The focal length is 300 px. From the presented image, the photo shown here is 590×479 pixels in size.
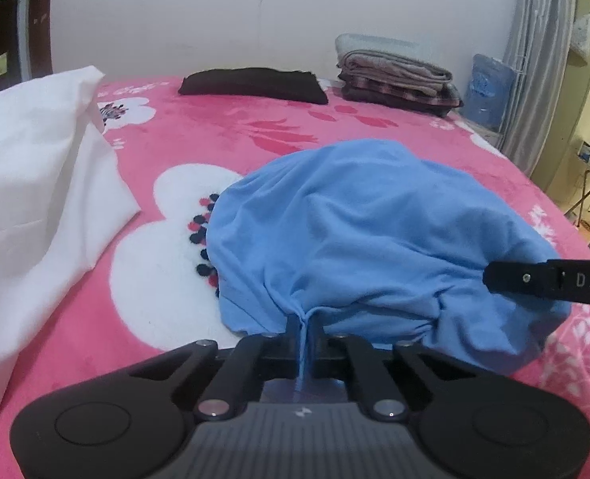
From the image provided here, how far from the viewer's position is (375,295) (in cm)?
14.3

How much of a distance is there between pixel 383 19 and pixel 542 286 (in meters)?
1.468

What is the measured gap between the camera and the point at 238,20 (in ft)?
3.617

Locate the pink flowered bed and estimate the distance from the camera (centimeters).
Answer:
(259, 130), 38.2 centimeters

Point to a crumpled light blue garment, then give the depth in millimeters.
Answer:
(371, 234), 170 millimeters

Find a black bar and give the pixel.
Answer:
(555, 283)

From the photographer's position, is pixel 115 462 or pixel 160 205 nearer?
pixel 115 462

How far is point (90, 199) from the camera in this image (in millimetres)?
198

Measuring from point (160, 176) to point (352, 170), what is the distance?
7.56 inches

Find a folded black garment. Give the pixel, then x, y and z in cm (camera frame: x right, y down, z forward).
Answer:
(256, 85), at (-7.5, -30.0, 52.6)

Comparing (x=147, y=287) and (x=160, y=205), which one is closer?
(x=147, y=287)

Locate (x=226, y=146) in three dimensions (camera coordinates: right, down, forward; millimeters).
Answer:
(-80, -111, 337)

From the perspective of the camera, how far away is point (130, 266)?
18.9cm

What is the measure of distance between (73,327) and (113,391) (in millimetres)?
131

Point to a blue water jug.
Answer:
[490, 90]

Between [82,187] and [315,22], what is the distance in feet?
4.449

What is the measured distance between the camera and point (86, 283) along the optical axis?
0.171 metres

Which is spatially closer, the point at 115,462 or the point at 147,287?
the point at 115,462

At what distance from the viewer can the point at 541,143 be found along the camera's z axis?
108.8 cm

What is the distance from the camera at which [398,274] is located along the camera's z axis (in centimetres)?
15.3

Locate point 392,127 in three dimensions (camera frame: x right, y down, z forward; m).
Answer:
(0.162, -0.191, 0.462)

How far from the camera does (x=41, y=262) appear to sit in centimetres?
14.7
